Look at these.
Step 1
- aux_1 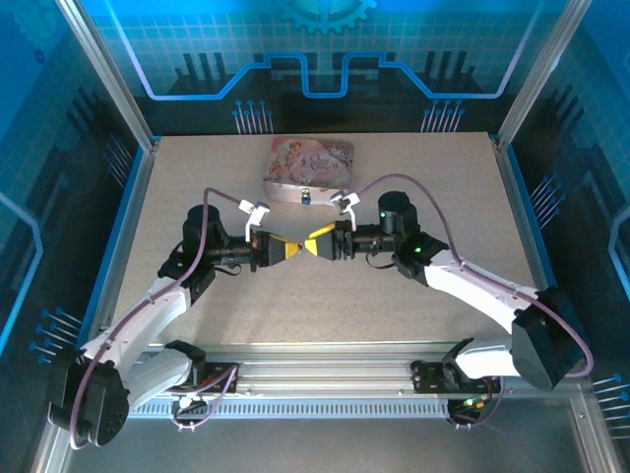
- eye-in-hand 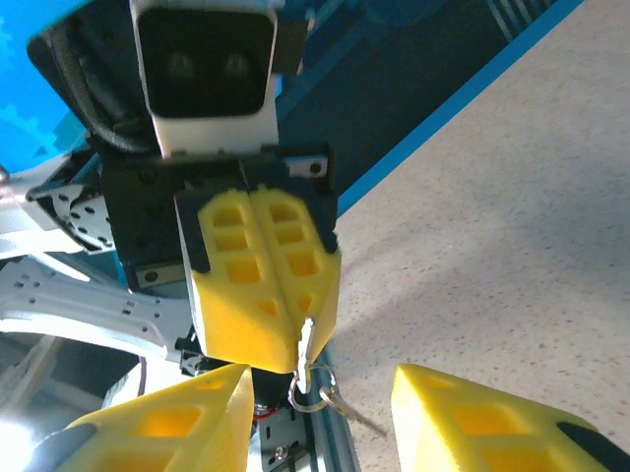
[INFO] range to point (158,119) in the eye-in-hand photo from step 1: 14.2 centimetres
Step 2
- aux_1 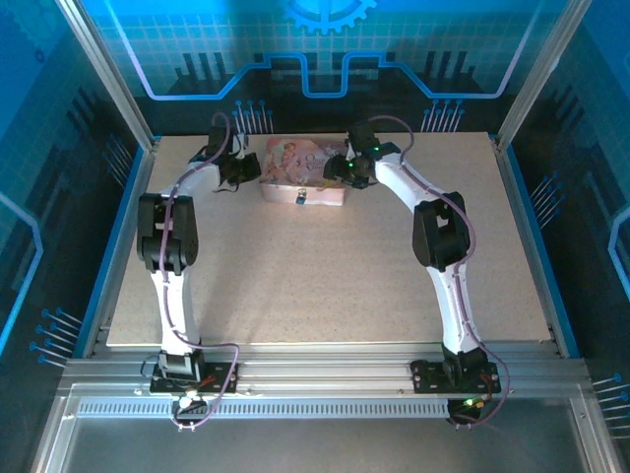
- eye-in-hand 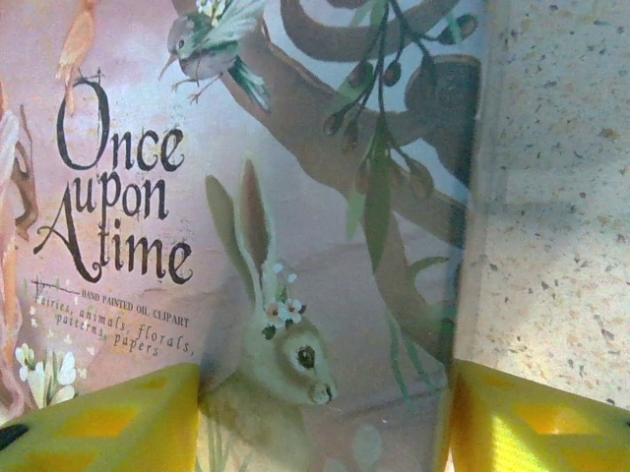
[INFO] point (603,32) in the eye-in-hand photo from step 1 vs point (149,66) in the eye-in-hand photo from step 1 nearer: point (149,66) in the eye-in-hand photo from step 1
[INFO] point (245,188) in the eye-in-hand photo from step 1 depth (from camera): 14.8 centimetres
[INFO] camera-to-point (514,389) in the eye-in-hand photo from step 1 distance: 30.2 centimetres
